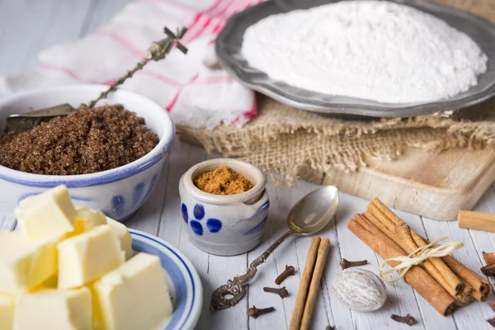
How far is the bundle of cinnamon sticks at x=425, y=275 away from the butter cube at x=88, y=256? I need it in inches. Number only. 6.8
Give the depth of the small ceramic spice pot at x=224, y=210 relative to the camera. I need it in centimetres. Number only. 39.8
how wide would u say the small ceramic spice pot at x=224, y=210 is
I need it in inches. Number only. 2.1
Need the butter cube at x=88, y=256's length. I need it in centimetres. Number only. 3.1
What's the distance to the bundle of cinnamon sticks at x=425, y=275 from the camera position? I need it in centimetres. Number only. 39.4
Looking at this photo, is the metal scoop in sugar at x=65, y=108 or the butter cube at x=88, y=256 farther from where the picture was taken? metal scoop in sugar
